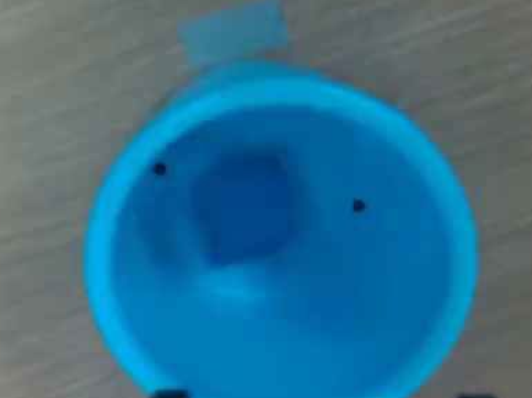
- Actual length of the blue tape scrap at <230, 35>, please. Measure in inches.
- 1.3 inches
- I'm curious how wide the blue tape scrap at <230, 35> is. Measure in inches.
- 0.6 inches
